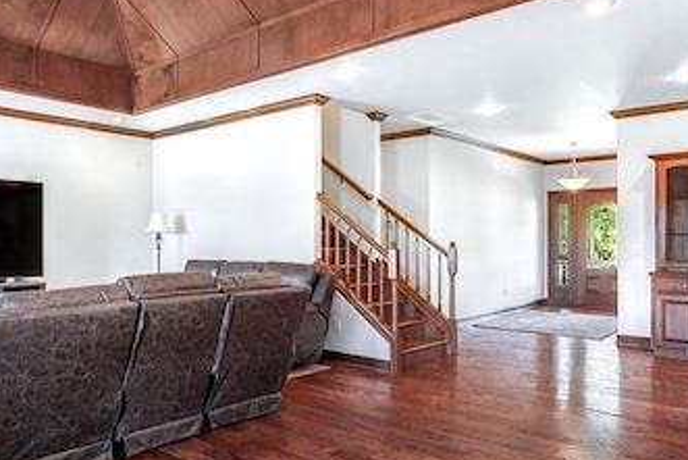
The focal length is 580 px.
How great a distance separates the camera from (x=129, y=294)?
2.76 meters

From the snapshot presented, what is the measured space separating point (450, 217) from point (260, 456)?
6.02 meters

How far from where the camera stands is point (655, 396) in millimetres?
4882

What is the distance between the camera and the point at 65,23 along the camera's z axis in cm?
554

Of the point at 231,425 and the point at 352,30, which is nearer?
the point at 231,425

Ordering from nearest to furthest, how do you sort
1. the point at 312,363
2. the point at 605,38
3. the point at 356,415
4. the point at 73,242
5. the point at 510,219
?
the point at 356,415 → the point at 605,38 → the point at 312,363 → the point at 73,242 → the point at 510,219

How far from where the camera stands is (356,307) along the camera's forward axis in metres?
5.80

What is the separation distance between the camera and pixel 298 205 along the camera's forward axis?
20.7 feet

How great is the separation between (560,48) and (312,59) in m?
1.96

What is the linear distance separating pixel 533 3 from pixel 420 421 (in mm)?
2816

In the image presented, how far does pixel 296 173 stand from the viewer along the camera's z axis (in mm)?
6344

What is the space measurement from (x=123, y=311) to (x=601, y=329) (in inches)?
286

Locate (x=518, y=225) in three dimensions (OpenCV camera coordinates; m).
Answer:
(2.85, -0.05, 10.50)

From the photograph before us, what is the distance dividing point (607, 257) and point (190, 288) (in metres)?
9.51

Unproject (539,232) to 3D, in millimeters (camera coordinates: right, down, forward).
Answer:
(3416, 64, 11257)

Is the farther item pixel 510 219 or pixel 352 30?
pixel 510 219

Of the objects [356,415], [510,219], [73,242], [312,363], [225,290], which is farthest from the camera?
[510,219]

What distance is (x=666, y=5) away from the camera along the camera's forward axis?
13.9 ft

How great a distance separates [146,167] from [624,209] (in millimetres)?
5953

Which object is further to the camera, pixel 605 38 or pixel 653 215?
pixel 653 215

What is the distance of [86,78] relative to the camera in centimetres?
611

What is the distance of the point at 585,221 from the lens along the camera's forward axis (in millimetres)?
11153

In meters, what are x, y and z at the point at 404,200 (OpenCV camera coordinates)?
(0.78, -0.40, 8.53)
